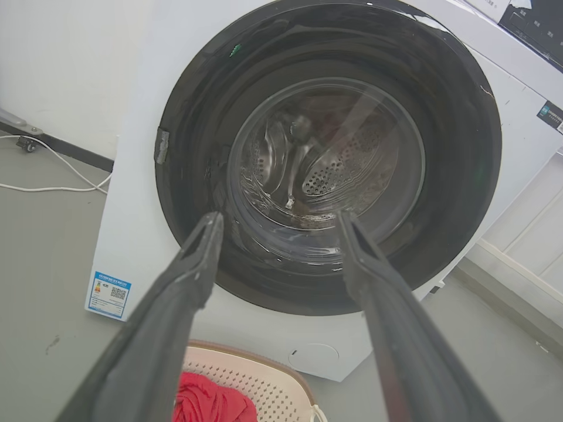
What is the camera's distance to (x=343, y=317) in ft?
1.936

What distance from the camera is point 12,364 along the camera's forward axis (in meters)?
0.483

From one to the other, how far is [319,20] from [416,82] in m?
0.143

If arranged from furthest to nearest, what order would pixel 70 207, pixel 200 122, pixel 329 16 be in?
1. pixel 70 207
2. pixel 200 122
3. pixel 329 16

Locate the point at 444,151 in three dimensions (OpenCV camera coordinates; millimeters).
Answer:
(229, -84, 396)

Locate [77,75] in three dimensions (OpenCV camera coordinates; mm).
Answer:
(-653, -433, 891)

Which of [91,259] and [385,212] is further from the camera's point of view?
[91,259]

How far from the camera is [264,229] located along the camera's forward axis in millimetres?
523

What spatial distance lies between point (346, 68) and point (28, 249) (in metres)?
0.804

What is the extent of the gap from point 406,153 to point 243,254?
306 mm

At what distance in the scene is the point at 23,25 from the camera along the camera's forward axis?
0.815m

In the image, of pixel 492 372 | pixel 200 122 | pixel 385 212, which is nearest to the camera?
pixel 200 122

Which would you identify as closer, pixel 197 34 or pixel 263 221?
pixel 197 34

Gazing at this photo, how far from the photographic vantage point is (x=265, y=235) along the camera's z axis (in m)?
0.519

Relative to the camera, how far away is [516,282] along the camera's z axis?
1416 millimetres

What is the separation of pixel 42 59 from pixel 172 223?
879 mm

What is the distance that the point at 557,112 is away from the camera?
15.74 inches

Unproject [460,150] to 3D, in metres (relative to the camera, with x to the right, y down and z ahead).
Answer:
(0.248, -0.083, 0.389)

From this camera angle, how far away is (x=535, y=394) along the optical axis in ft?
3.358

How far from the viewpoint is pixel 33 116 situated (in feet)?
3.125

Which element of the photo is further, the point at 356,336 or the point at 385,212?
the point at 356,336

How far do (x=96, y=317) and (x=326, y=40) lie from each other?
68.1 centimetres

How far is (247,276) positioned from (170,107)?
11.35 inches
